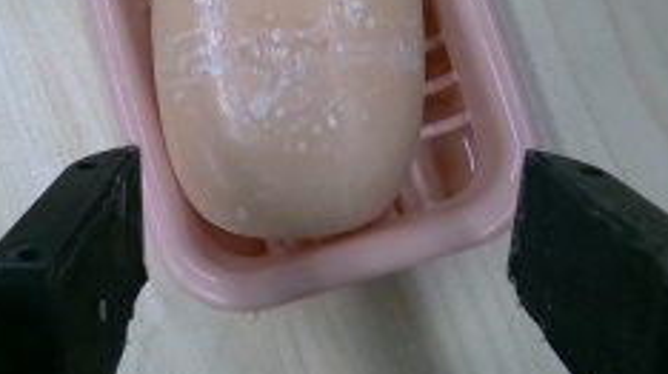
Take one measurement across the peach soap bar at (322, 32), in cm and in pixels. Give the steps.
Actual size ≈ 5.6 cm
Edge pixels: (152, 32), (421, 32)
Size in pixels = 421 − 152 = 269 px
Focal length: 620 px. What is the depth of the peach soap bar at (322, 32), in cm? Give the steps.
Distance from the camera = focal length × actual size ÷ size in pixels = 620 × 5.6 ÷ 269 = 12.9 cm
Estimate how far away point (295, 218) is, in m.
0.13
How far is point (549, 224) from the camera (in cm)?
8.6
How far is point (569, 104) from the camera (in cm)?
16.1
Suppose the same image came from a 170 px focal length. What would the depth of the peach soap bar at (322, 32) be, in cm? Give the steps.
Distance from the camera = focal length × actual size ÷ size in pixels = 170 × 5.6 ÷ 269 = 3.5 cm
